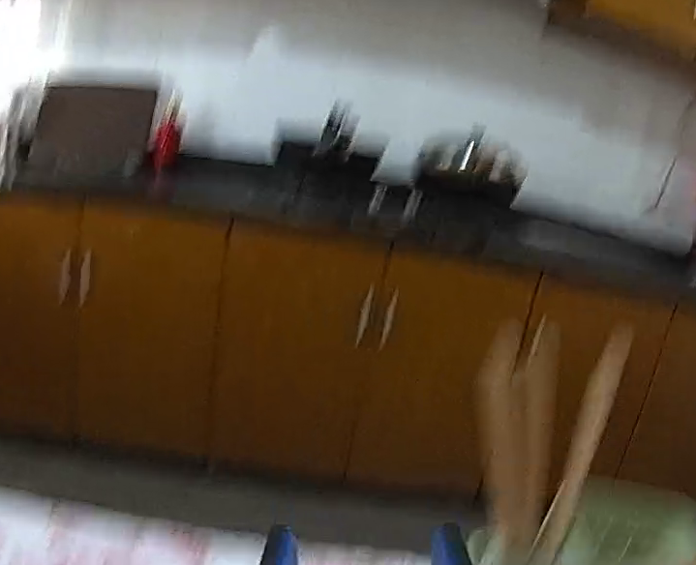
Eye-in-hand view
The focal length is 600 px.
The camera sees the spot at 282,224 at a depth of 4.4ft.
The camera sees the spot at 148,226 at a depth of 4.4ft.
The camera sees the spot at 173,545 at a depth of 1.3ft.
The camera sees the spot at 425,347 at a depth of 4.7ft.
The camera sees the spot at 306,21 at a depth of 5.8ft.
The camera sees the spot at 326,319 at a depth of 4.6ft.
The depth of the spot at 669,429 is 4.9ft.
